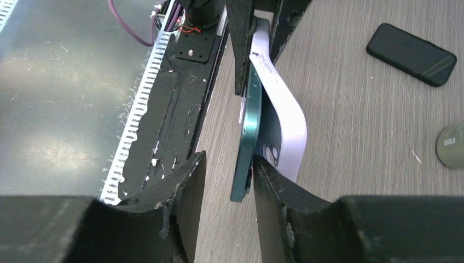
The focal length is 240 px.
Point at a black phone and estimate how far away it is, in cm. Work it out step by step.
Pixel: (405, 51)
Edges: (373, 35), (450, 73)
Size in the image = sqrt((450 - 373)^2 + (73 - 35)^2) = 86 px
Real size ≈ 15.0 cm
Depth = focal length * real size / size in the image = 240 * 15.0 / 86 = 41.9 cm
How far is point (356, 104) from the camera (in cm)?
42.9
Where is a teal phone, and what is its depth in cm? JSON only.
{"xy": [253, 89], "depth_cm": 12.7}
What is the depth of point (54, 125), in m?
0.437
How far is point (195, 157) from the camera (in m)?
0.135
